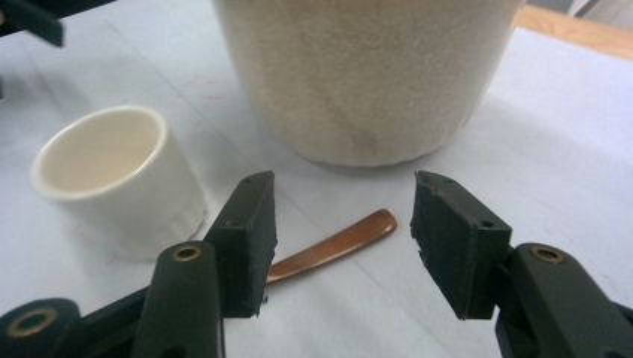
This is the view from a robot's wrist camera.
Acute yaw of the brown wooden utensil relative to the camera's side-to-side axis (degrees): 28
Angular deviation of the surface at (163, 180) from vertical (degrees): 2
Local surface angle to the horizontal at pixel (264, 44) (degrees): 89
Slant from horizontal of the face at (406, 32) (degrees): 87
